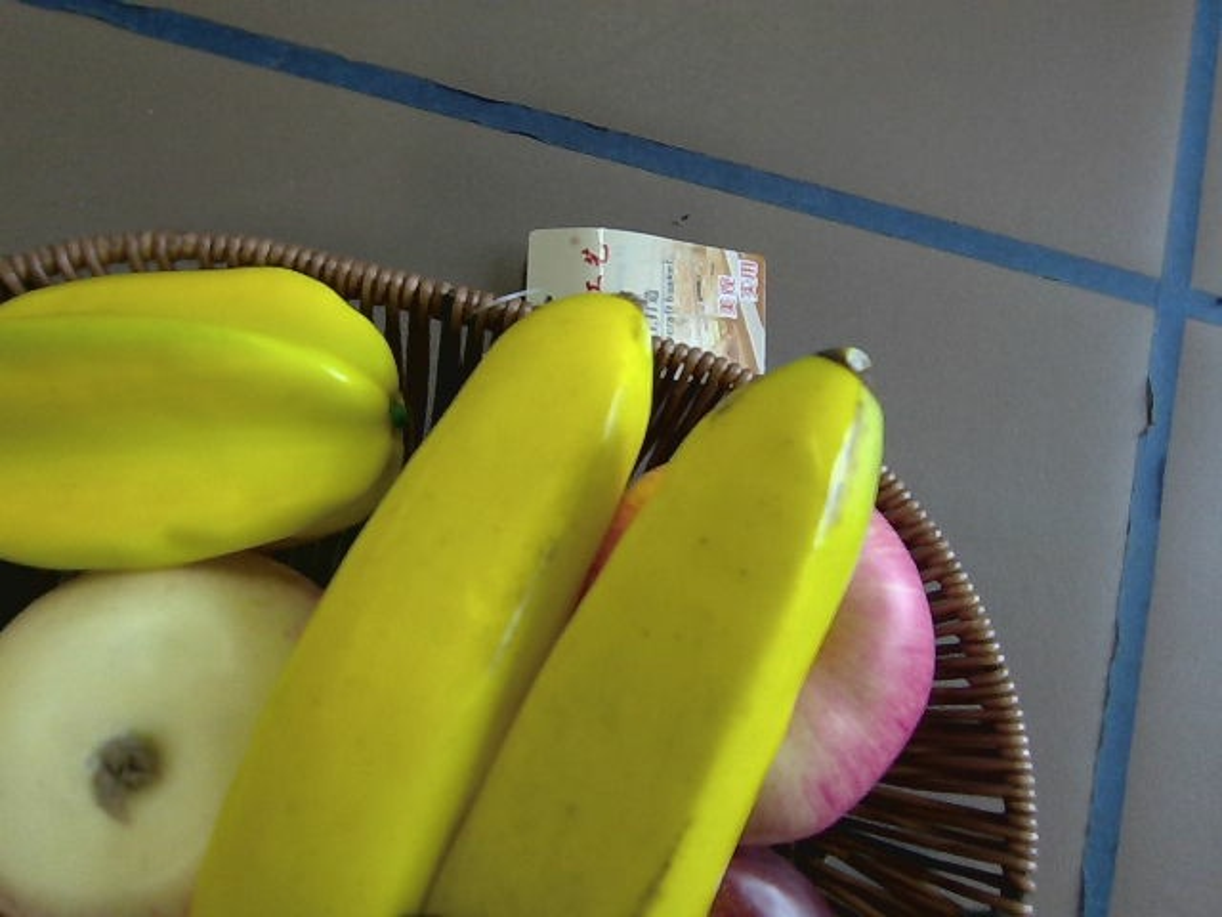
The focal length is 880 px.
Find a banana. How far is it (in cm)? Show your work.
Pixel: (608, 810)
Endpoints: (577, 611), (787, 716)
Apparent span = sqrt((787 - 577)**2 + (716 - 611)**2) = 235 px
True span ~ 3.1 cm
Depth = focal length * true span / apparent span = 880 * 3.1 / 235 = 11.6 cm
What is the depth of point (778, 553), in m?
0.113
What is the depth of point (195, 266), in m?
0.210
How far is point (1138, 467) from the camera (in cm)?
27.2
